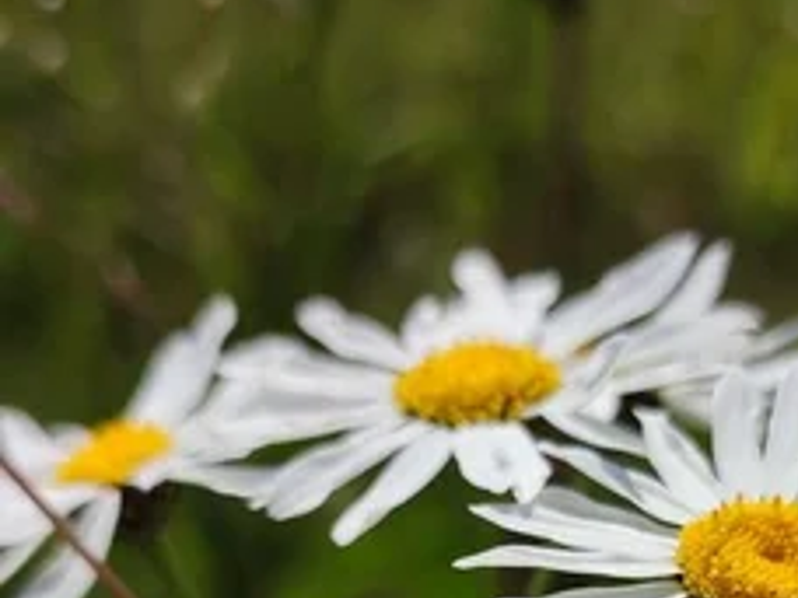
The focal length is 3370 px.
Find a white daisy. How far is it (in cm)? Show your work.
Position in the image: (474, 382)
Endpoints: (236, 445), (740, 312)
Size in the image = √((740 − 236)² + (445 − 312)²) = 521 px
Real size ≈ 3.8 cm
Depth = focal length × real size / size in the image = 3370 × 3.8 / 521 = 24.6 cm
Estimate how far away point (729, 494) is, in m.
0.216
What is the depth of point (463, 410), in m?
0.241
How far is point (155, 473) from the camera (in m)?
0.244
